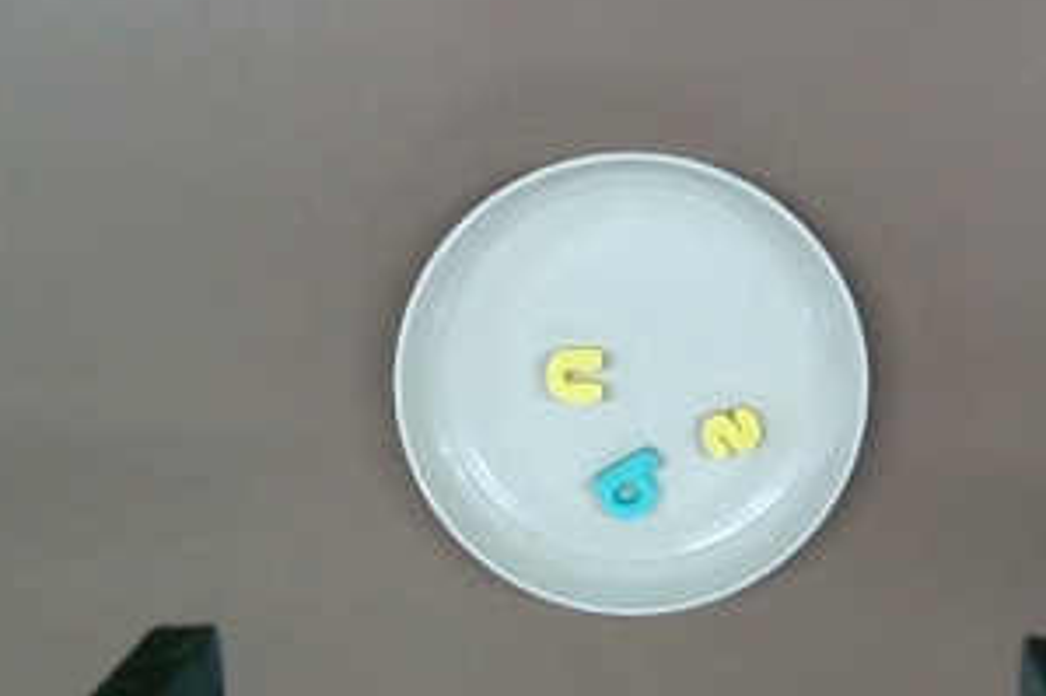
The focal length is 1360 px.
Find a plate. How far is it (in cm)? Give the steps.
Position in the image: (631, 358)
Opposite edges: (397, 384), (865, 384)
Apparent span = 865 − 397 = 468 px
Real span ≈ 19.7 cm
Distance from the camera = focal length × real span ÷ apparent span = 1360 × 19.7 ÷ 468 = 57.2 cm
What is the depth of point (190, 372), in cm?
58.9
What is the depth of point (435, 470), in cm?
57.6
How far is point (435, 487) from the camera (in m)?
0.57
